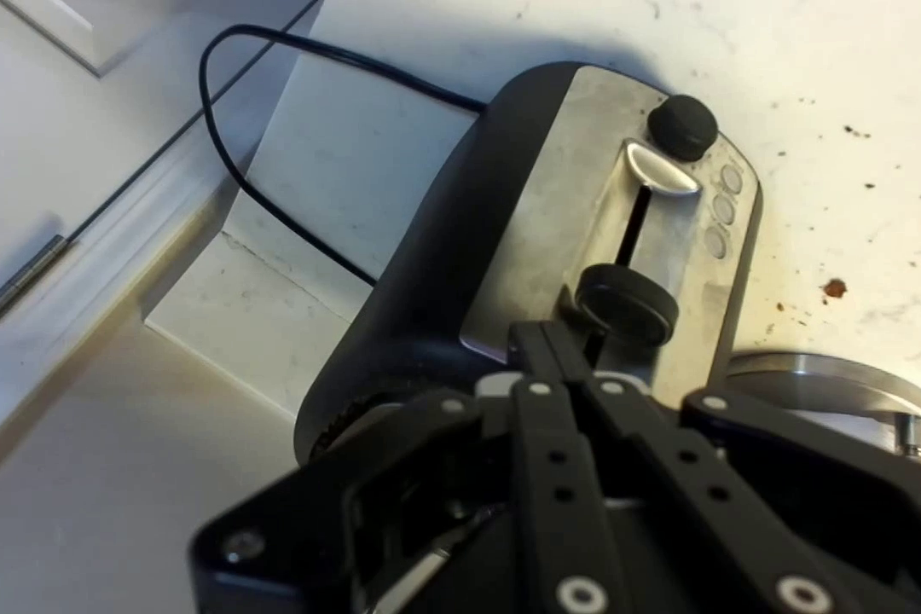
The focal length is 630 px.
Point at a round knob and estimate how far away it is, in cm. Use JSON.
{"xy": [682, 128], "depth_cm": 25.4}
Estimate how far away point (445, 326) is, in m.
0.21
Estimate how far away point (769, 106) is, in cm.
28.2
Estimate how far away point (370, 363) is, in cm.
23.3
